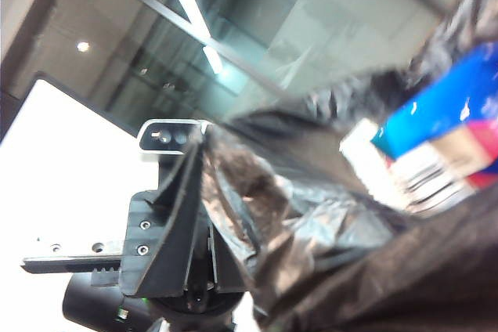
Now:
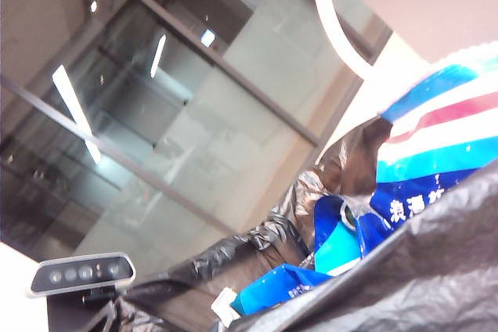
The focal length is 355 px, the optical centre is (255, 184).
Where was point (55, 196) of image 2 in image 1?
[185, 106]
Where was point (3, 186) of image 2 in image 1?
[141, 98]
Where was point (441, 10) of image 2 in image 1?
out of view
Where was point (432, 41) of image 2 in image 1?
out of view
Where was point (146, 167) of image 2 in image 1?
[262, 73]
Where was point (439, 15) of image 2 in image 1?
out of view
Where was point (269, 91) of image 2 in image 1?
out of view
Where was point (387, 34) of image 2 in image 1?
out of view
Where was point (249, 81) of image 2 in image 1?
out of view
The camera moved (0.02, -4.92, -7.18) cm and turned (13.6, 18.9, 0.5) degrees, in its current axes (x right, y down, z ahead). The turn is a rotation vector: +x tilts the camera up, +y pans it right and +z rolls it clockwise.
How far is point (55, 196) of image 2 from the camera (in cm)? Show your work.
Same point in image 1: (185, 106)
Lens distortion: small
Without the rotation = (185, 106) rotated by (-13.6, -18.9, -0.5) degrees = (52, 189)
Disparity in y = 189 - 196 = -7 px, too small to triangulate
Depth by eye ~ 275.6 cm
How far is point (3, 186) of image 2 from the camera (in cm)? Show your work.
Same point in image 1: (141, 98)
Lens distortion: small
Without the rotation = (141, 98) rotated by (-13.6, -18.9, -0.5) degrees = (-4, 179)
Disparity in x = -4 - 3 = -7 px, too small to triangulate
Depth by eye ~ 269.2 cm
